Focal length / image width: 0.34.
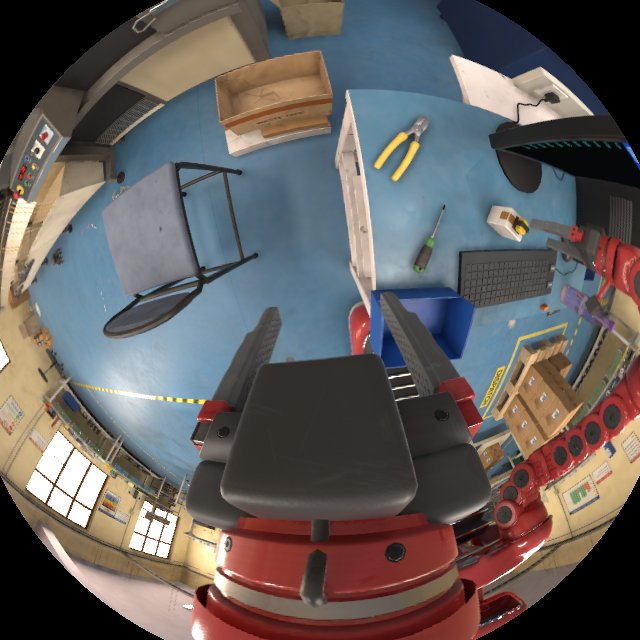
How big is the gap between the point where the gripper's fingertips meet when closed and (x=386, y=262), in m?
0.307

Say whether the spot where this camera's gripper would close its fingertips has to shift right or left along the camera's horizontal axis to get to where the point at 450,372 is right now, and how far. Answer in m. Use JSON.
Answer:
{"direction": "right", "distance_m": 0.047}

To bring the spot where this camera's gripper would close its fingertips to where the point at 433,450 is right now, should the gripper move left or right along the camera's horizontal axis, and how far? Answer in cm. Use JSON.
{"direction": "right", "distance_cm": 2.1}

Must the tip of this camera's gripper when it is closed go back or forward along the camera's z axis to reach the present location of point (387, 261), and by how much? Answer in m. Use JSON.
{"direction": "forward", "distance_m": 0.253}

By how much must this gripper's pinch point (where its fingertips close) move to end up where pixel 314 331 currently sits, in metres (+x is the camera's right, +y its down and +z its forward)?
(-0.042, 0.080, 1.149)

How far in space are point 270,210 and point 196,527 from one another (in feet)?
30.233

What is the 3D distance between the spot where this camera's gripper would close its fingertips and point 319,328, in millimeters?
1140

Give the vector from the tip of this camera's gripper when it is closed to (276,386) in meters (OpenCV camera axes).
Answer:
(-0.017, 0.023, -0.124)

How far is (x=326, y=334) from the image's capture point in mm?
1326

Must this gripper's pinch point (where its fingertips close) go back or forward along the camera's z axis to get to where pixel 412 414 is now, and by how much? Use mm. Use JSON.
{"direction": "back", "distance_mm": 114}

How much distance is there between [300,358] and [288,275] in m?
0.573

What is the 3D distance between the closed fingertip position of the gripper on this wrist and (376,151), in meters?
0.360

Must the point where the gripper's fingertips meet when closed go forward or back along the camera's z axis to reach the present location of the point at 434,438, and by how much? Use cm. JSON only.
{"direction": "back", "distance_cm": 12.3}

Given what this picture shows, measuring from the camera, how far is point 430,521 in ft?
0.089

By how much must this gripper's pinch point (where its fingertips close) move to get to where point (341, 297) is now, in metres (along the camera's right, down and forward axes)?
(0.114, -0.118, 1.037)

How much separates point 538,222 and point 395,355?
1.340 ft

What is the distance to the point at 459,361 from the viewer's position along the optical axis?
143.3cm

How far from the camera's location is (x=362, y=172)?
0.344m

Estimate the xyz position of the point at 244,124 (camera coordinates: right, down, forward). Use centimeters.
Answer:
(-31.0, -80.1, 58.0)

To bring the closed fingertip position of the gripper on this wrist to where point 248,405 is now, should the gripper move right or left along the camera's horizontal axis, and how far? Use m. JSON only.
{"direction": "left", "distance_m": 0.023}
